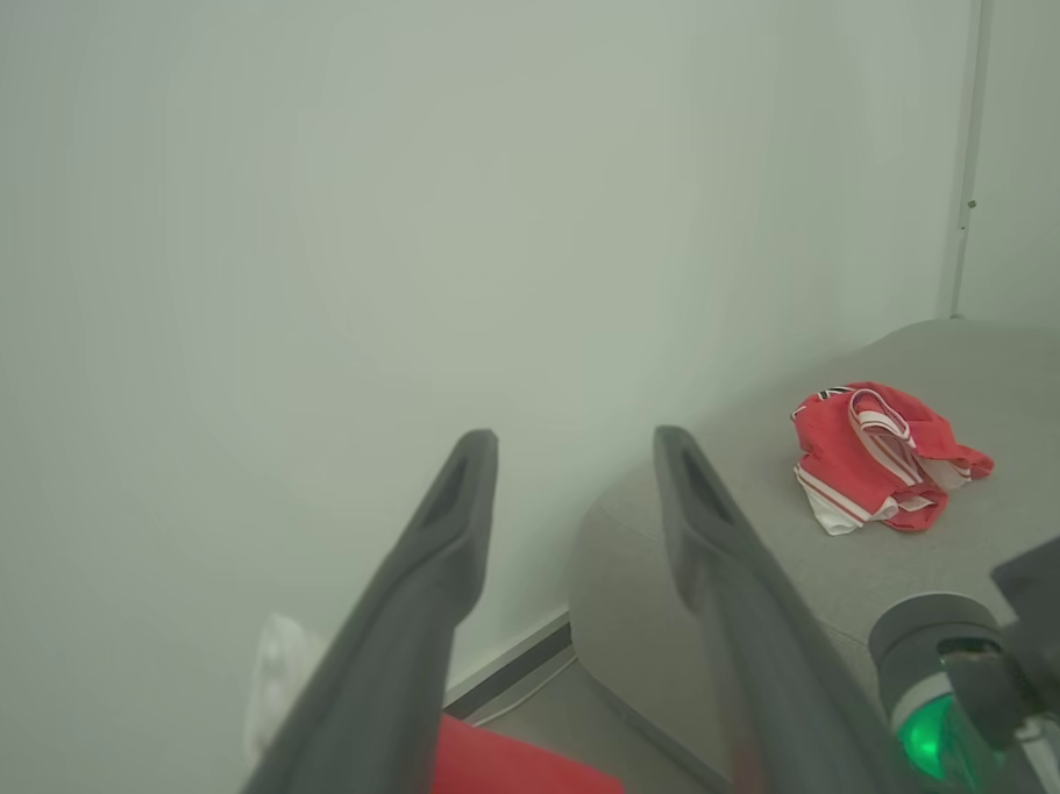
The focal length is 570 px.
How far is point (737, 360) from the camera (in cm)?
107.3
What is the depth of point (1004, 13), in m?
1.42
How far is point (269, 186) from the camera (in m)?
0.50
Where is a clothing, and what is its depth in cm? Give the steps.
Location: (887, 460)
Edges: (818, 393), (933, 522)
Size in the image = sqrt((933 - 818)^2 + (522 - 393)^2) = 173 px
Physical size: about 17.4 cm
Distance from the camera = focal length * physical size / size in the image = 570 * 17.4 / 173 = 57.3 cm
